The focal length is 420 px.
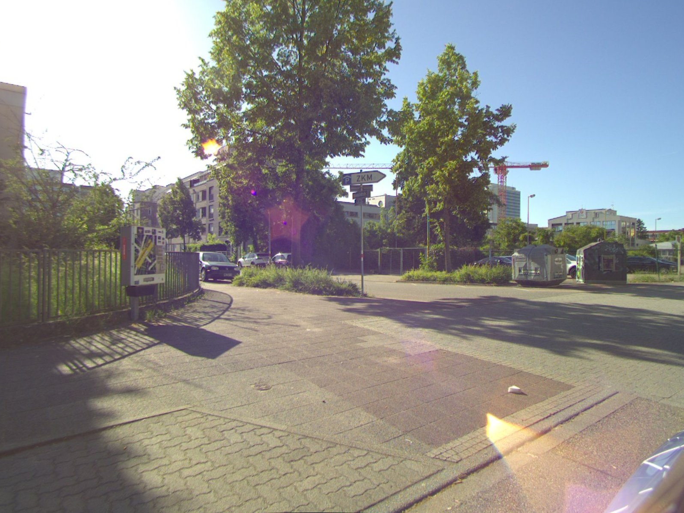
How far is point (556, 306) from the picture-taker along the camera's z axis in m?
10.6

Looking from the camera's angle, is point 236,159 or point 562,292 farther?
point 236,159

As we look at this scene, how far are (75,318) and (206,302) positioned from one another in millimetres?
3614

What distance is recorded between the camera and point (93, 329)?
6.70 meters

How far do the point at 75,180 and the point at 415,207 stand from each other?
4454cm

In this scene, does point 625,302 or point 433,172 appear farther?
point 433,172

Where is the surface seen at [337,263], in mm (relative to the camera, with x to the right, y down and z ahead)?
(-454, 597, 40270)

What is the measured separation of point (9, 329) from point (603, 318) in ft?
34.3

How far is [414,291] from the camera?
14406 millimetres

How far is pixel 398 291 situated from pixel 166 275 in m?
7.97

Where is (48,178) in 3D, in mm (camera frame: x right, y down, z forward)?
(-6652, -1691, 9194)

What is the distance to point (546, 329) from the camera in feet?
25.5

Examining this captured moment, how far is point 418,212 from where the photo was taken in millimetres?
51626

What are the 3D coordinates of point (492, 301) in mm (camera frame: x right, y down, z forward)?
(3857, 1115, 11180)

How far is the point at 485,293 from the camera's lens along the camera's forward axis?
44.8ft

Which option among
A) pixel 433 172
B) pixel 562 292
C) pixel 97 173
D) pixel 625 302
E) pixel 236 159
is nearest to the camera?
pixel 97 173

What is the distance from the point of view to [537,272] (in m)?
17.0

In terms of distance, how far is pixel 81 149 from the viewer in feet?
33.0

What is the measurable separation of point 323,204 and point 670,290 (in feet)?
85.8

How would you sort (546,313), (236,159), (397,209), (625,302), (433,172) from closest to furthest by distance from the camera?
(546,313)
(625,302)
(236,159)
(433,172)
(397,209)

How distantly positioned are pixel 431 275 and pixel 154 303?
15049 mm

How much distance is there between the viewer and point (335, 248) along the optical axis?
40.0 m

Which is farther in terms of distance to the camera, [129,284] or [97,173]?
[97,173]
